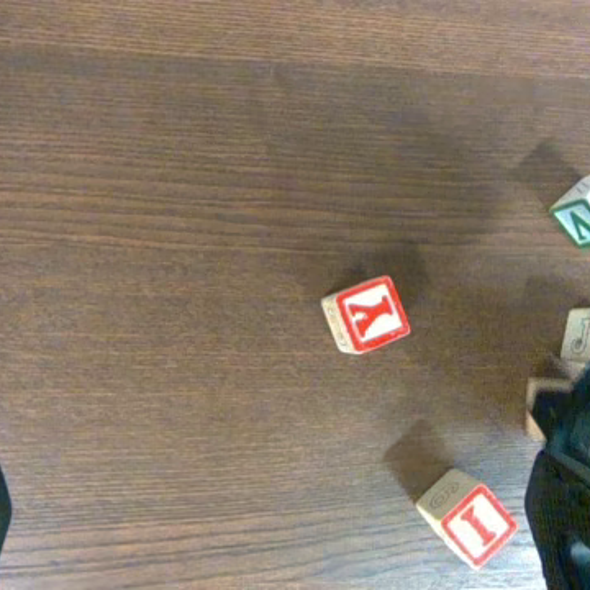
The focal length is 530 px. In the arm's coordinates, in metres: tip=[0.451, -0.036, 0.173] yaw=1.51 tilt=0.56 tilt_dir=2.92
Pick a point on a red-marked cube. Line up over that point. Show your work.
Red-marked cube: pixel (366, 318)
Going straight down, the gripper lands at: (233, 397)
Offset right in the image ≈ 0.061 m
Offset up in the image ≈ 0.039 m
Image right, in the arm's axes = (cos(yaw), sin(yaw)) = (cos(1.51), sin(1.51)) = (0.061, 0.998)
Image up, in the arm's axes = (-sin(yaw), cos(yaw)) = (-0.998, 0.061)
Move = offset right × image right + offset up × image up = 0.061 × (0.061, 0.998) + 0.039 × (-0.998, 0.061) = (-0.035, 0.063) m
Goal = tip + move = (0.451, -0.036) + (-0.035, 0.063) = (0.416, 0.027) m
Distance to move = √((-0.035)² + 0.063²) = 0.072 m
Lined up before moving (within 0.02 m)? 0.072 ≥ 0.02, so no
